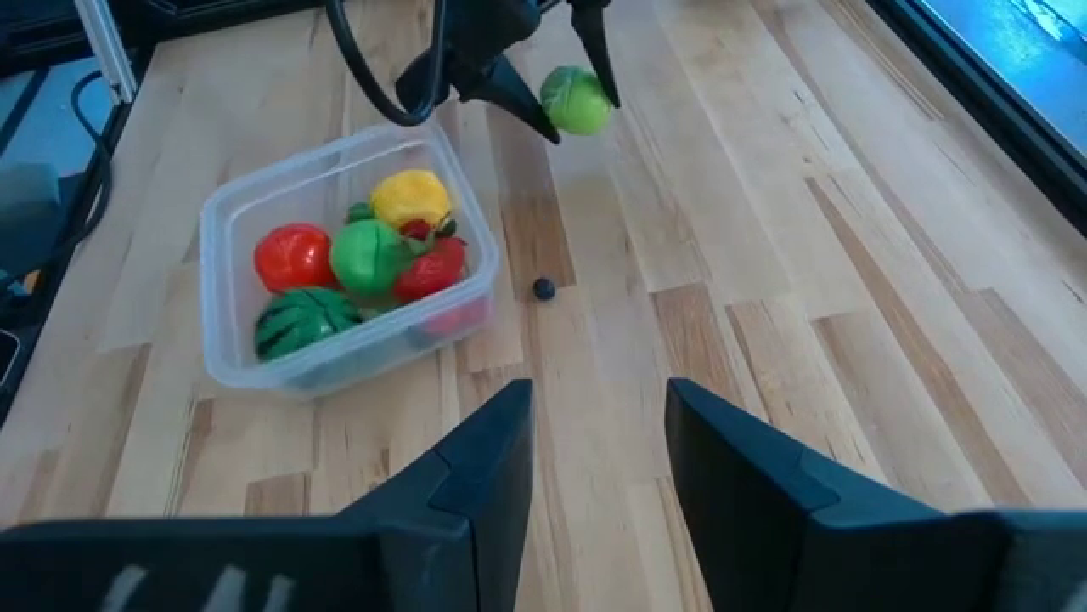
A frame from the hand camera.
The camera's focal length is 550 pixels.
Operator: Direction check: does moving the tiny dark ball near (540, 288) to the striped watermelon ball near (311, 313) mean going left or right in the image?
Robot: left
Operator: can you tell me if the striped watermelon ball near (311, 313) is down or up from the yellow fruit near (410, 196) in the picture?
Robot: down
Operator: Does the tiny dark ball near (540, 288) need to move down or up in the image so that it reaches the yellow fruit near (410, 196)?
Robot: up
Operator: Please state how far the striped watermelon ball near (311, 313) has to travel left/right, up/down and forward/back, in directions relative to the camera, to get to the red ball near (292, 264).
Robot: 3.1 cm left, 3.2 cm up and 4.2 cm forward
